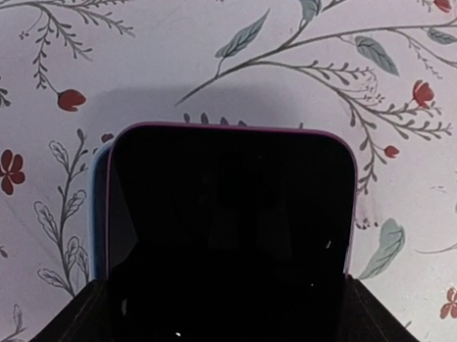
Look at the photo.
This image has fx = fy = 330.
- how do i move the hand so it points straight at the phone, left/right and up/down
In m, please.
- 0.001m right, then 0.018m up.
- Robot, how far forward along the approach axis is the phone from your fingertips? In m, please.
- About 0.014m.
